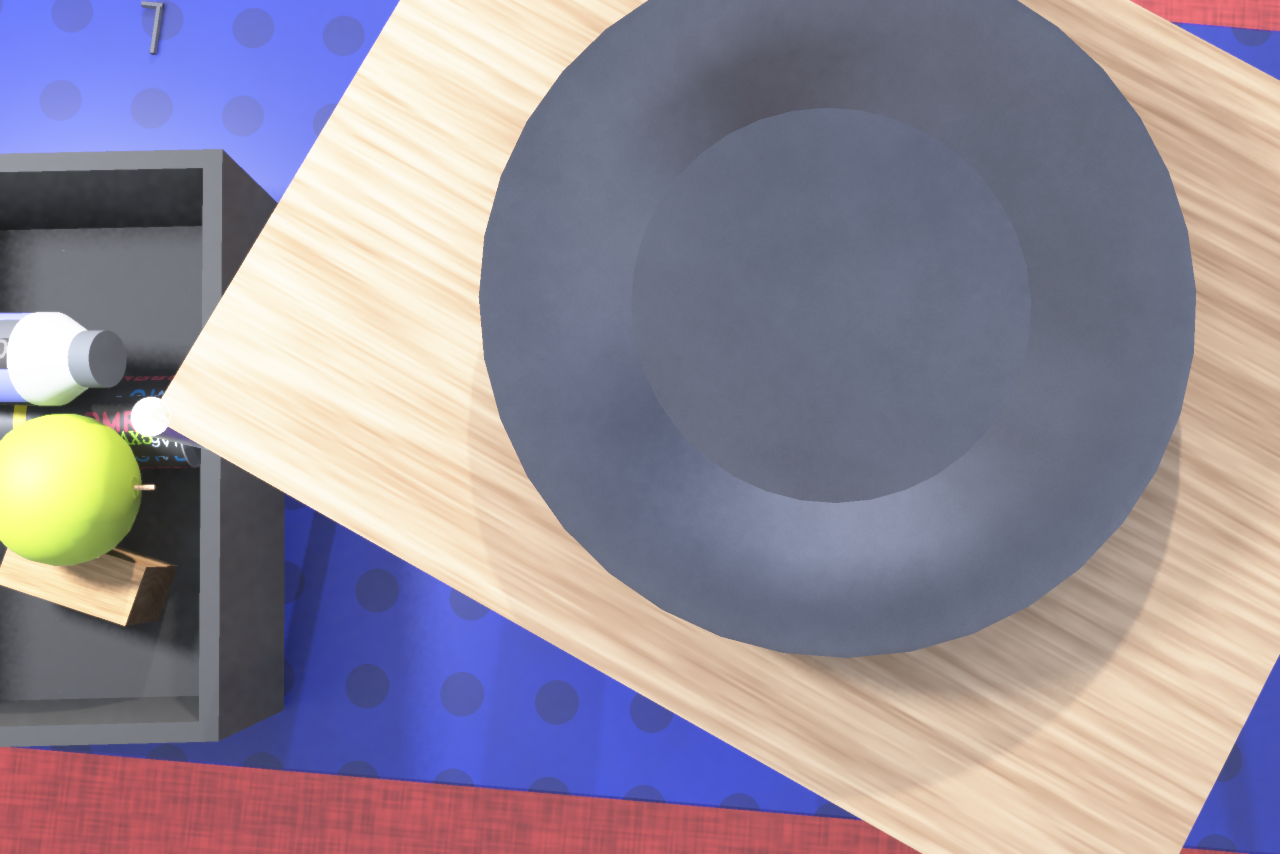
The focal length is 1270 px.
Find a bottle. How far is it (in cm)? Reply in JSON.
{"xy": [54, 359], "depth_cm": 65.9}
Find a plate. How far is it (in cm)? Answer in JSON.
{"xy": [837, 313], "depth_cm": 46.8}
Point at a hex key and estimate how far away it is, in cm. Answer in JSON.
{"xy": [156, 23], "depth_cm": 78.2}
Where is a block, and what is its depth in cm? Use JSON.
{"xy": [97, 584], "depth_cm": 70.3}
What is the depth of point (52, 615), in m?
0.750
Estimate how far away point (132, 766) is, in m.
1.337
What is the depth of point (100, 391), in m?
0.714
